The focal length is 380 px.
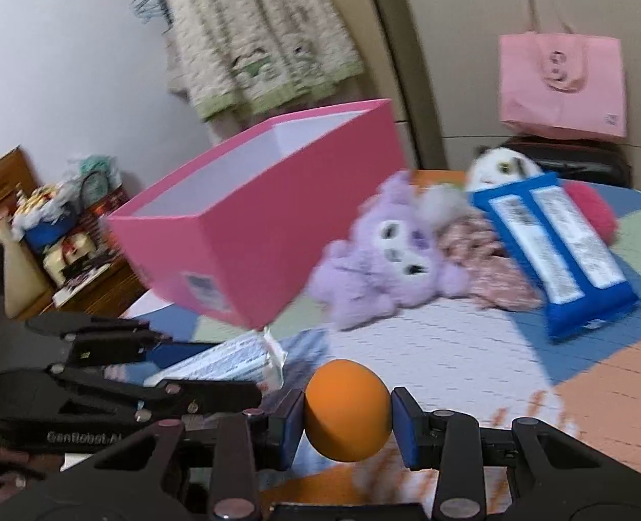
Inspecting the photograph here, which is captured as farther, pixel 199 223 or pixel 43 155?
pixel 43 155

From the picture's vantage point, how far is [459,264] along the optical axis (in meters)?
0.269

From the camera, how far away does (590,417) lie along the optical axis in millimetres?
153

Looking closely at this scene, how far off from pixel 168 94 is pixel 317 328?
5.116 ft

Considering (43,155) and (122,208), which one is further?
(43,155)

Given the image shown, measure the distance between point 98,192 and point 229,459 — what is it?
1475 mm

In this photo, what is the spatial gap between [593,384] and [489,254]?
0.392 ft

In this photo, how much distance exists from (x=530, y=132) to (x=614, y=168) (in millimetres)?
235

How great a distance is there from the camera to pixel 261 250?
301 millimetres

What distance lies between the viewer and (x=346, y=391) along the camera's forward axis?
134 mm

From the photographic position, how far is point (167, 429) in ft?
0.272

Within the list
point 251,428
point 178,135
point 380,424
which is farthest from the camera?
point 178,135

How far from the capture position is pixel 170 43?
4.377 feet

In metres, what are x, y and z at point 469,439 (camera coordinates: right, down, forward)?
(0.035, 0.041, 0.077)

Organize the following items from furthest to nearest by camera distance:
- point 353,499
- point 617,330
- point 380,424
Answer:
point 617,330, point 353,499, point 380,424

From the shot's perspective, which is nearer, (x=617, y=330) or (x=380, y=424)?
(x=380, y=424)

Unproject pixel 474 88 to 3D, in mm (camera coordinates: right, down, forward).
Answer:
(426, -511, 960)

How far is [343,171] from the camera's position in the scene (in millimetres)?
367

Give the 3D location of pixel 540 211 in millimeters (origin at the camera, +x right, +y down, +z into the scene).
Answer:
(158, -40, 245)

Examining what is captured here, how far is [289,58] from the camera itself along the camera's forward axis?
106.7 cm

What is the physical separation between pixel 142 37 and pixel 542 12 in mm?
1460

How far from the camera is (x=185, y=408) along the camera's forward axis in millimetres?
166

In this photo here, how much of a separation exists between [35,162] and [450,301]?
1.538 metres
